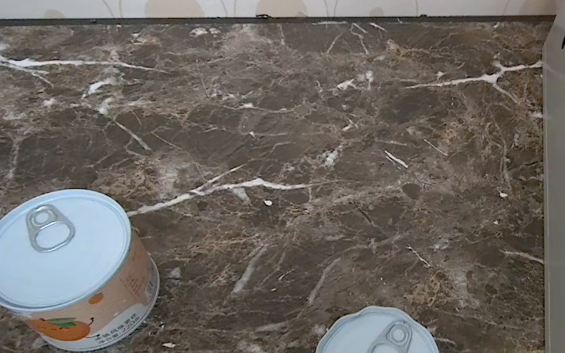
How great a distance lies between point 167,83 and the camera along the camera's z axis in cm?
48.7

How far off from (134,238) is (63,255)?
35 millimetres

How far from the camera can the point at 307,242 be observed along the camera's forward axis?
377 millimetres

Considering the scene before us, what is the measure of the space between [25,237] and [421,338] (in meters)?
0.236

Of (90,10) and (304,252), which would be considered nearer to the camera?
(304,252)

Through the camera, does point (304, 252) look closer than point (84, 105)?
Yes

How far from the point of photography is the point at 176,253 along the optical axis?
15.07 inches

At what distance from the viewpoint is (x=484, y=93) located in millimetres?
462

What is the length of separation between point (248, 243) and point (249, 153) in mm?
85

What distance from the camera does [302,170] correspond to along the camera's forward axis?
16.50 inches

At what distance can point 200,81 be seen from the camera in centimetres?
48.8

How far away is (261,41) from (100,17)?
0.568 ft

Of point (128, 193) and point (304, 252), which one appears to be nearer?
point (304, 252)

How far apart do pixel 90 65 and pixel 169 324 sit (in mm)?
259

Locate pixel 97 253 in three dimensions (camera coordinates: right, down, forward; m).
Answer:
(-0.101, 0.044, 0.317)

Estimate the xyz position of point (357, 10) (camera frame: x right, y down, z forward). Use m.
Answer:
(0.094, -0.188, 0.573)

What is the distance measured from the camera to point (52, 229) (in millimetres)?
330

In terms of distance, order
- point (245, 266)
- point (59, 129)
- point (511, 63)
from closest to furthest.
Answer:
1. point (245, 266)
2. point (59, 129)
3. point (511, 63)

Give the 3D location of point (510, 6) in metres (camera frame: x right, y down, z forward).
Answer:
(0.299, -0.214, 0.570)

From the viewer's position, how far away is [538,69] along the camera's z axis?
1.581 feet

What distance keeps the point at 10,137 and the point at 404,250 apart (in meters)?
0.326

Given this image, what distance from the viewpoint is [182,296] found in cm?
36.1

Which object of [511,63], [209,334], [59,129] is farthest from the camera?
[511,63]
